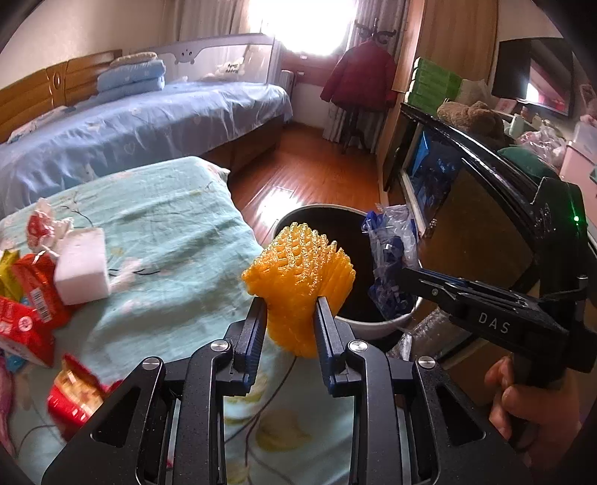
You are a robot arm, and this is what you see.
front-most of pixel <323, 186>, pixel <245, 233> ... Pixel <245, 233>
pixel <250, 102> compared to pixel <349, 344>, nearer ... Pixel <349, 344>
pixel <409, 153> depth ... 0.955 metres
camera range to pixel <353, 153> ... 2.016 metres
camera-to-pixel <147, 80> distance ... 1.088 metres
